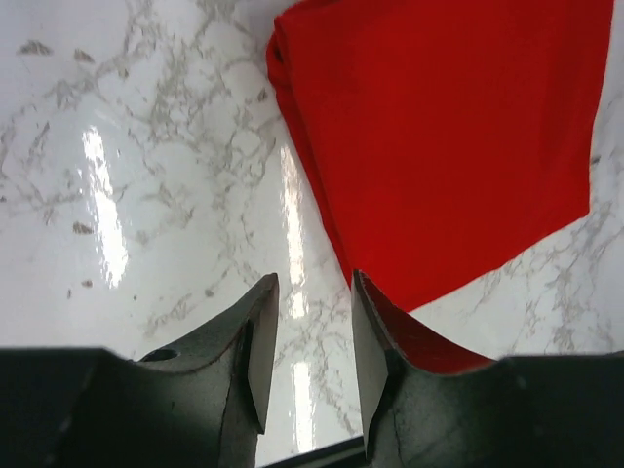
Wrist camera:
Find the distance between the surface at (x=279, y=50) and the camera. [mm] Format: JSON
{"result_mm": 205}
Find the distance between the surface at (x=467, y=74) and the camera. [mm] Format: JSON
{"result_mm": 234}
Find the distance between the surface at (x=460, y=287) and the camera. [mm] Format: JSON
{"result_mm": 299}
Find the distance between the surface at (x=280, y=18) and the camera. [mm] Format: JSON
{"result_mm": 182}
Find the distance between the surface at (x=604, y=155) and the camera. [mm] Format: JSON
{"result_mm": 333}
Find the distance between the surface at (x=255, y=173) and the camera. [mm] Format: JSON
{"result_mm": 236}
